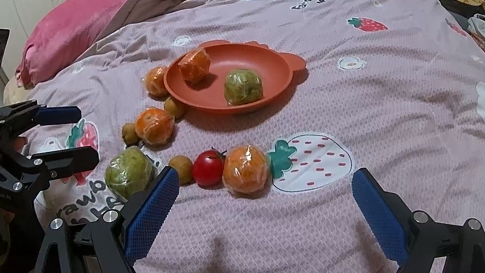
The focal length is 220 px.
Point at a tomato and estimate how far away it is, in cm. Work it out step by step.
Location: (207, 168)
Endpoints: (208, 149), (208, 187)
Size in pixels = 187 − 149 = 38 px
Actual size ≈ 3.2 cm
Distance = focal length × actual size / size in pixels = 220 × 3.2 / 38 = 18.5 cm
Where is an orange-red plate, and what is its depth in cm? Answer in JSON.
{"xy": [210, 96], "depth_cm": 25.4}
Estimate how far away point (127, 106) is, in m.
0.25
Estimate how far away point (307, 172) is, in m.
0.17
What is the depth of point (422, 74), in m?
0.23
